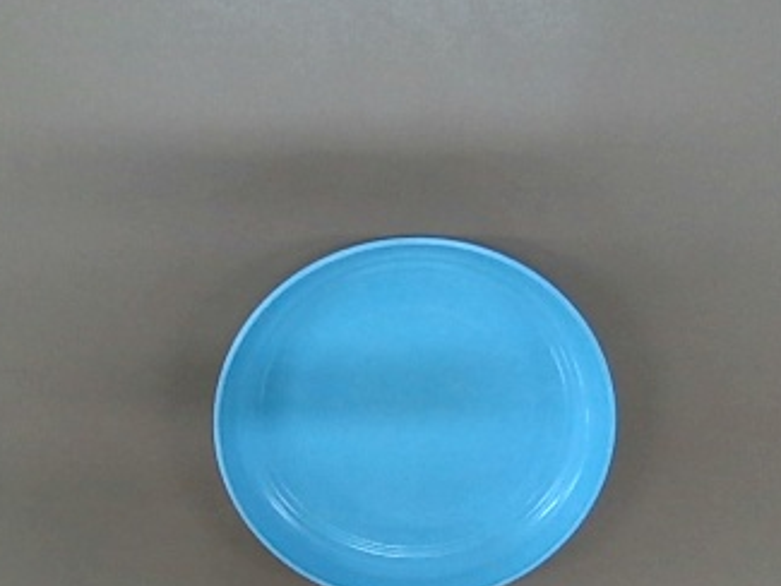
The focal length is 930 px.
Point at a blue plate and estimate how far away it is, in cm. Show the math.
Pixel: (414, 402)
Endpoints: (215, 421), (613, 421)
Span in the image = 613 - 215 = 398 px
Real span: about 19.6 cm
Depth = focal length * real span / span in the image = 930 * 19.6 / 398 = 45.8 cm
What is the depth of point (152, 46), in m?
0.420
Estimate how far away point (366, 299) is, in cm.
45.4
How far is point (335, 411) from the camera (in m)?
0.474
